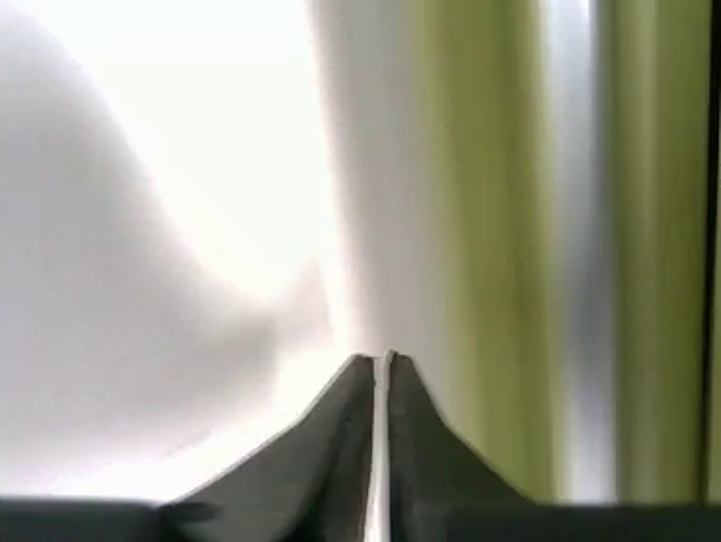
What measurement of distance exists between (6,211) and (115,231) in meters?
0.022

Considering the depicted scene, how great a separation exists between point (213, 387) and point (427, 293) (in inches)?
2.28

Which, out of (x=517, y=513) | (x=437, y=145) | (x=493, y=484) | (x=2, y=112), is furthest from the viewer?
(x=437, y=145)

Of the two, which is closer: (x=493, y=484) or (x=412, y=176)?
(x=493, y=484)

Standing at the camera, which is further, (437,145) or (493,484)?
(437,145)

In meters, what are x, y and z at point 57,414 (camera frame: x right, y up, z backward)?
(-0.070, -0.033, -0.180)

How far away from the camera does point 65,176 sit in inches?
6.46

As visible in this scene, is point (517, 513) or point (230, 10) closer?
point (517, 513)

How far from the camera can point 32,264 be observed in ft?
0.551

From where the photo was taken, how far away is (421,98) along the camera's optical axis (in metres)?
0.178

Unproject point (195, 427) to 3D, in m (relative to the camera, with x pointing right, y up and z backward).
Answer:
(-0.040, -0.039, -0.191)

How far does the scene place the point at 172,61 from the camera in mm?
163

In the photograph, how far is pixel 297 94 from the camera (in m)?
0.173

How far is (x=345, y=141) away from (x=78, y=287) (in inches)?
2.67

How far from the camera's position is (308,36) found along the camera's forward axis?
0.555ft

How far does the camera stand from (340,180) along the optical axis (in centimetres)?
18.1

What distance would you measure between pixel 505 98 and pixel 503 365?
0.065m

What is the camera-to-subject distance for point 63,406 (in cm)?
18.0

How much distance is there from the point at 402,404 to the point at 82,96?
9.5cm

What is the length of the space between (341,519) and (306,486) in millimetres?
30

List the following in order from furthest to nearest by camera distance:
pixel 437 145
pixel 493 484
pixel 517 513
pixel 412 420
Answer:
1. pixel 437 145
2. pixel 412 420
3. pixel 493 484
4. pixel 517 513

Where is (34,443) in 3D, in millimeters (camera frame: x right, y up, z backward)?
(-75, -40, -181)

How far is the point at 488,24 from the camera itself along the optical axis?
161 mm
